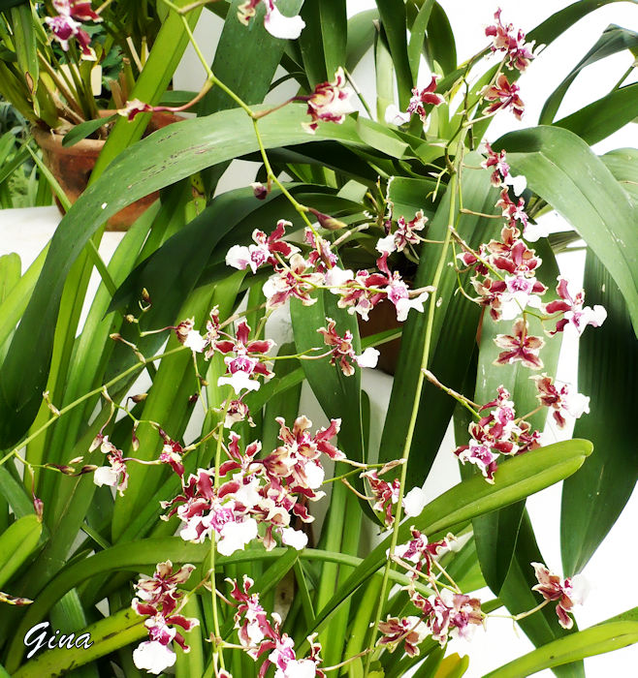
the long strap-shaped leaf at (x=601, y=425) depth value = 67.7 cm
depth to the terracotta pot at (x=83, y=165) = 132.7 cm
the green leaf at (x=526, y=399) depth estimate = 66.1 cm
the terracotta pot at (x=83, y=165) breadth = 15.1 cm
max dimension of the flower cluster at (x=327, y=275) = 11.1 cm
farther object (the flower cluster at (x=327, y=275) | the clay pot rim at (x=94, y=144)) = The clay pot rim
